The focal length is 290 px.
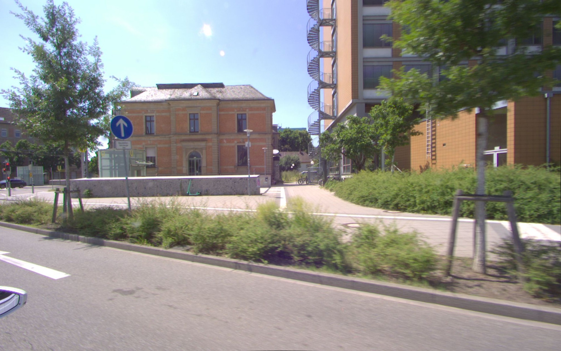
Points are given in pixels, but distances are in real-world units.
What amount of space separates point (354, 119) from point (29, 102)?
64.6 ft

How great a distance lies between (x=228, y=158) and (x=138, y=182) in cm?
1805

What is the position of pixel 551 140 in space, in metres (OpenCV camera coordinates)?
(13.21, -1.89, 14.02)

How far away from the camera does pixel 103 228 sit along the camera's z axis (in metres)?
7.55

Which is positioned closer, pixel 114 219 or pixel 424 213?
pixel 114 219

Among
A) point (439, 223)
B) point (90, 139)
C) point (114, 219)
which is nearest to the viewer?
point (114, 219)

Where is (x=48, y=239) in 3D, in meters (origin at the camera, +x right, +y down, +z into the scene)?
(-6.21, 1.50, 7.67)

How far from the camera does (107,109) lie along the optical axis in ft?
33.0

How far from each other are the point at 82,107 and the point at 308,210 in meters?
8.84

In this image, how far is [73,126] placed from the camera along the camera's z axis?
27.7 ft

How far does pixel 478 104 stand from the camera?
3.92 meters

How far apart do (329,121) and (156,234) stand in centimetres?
3446

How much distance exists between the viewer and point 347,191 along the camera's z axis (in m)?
15.1

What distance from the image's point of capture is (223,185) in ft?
64.7

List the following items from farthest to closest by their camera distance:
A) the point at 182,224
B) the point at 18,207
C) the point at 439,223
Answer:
the point at 18,207
the point at 439,223
the point at 182,224

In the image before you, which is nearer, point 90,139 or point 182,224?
point 182,224

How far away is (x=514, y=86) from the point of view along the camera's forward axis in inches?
141

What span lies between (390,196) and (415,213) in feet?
3.65

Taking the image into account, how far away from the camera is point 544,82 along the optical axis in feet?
11.9

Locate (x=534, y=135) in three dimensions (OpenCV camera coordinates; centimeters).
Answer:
(1250, -216, 1412)

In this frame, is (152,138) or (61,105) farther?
(152,138)

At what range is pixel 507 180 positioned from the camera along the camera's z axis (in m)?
8.56

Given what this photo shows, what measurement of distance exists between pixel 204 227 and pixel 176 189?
51.1 ft
